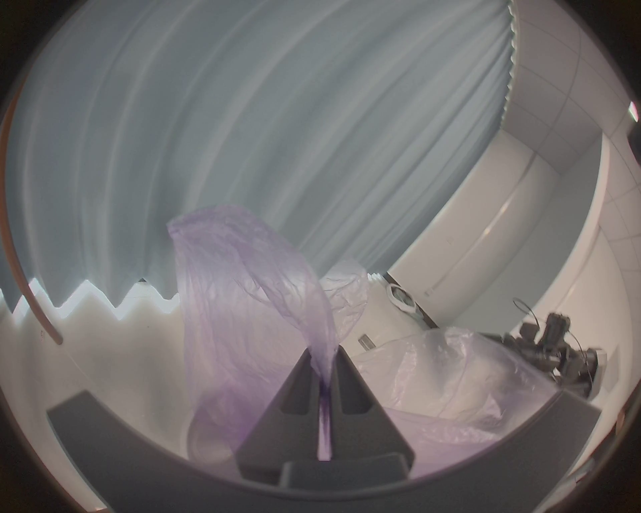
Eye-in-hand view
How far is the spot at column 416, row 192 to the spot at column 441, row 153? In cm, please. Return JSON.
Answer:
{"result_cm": 29.3}
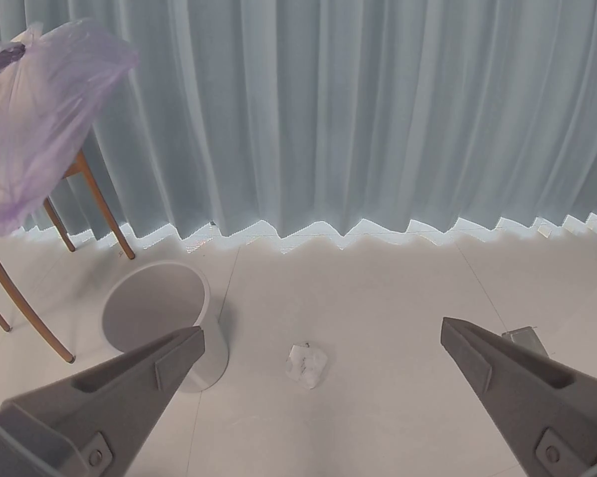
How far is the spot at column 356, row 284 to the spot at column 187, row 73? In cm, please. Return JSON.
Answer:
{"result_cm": 75.0}
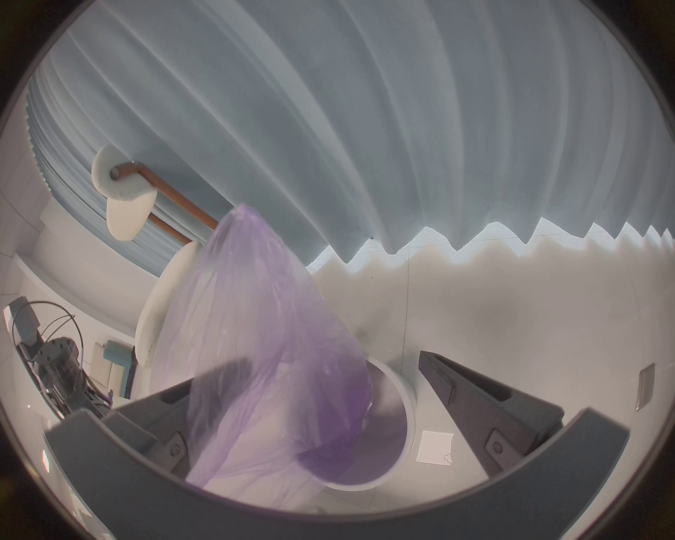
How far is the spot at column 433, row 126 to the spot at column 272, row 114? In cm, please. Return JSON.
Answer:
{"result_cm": 31.9}
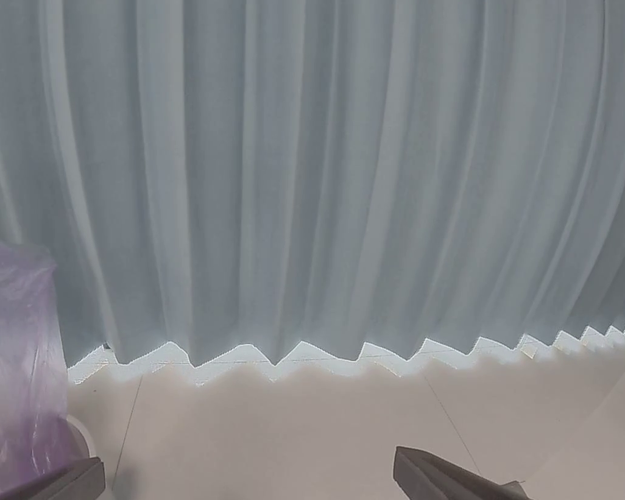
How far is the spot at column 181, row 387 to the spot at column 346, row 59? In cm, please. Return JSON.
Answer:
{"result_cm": 82.1}
